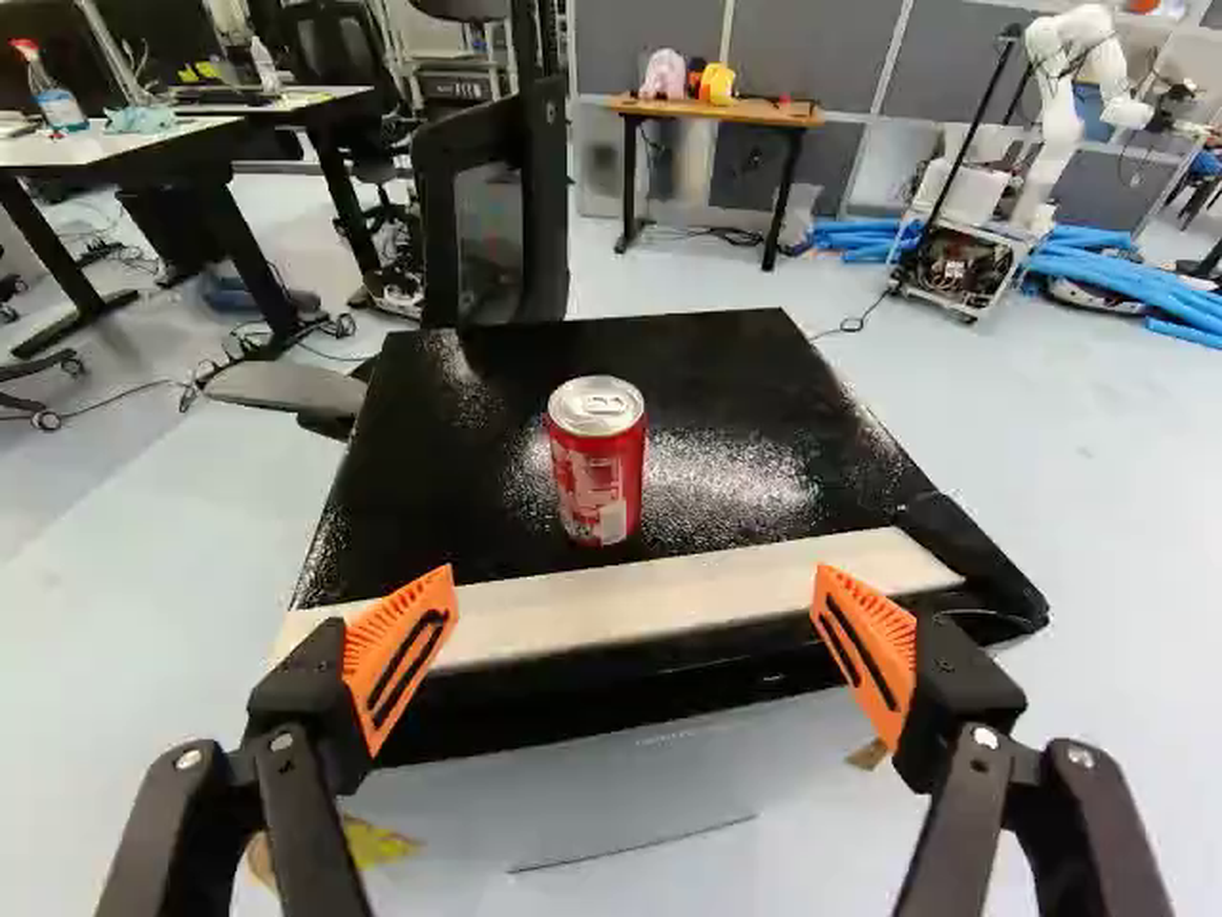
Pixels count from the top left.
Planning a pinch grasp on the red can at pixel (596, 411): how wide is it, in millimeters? 54mm
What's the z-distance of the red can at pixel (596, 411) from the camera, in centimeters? 26cm
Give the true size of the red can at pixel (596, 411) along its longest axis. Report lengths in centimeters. 11cm
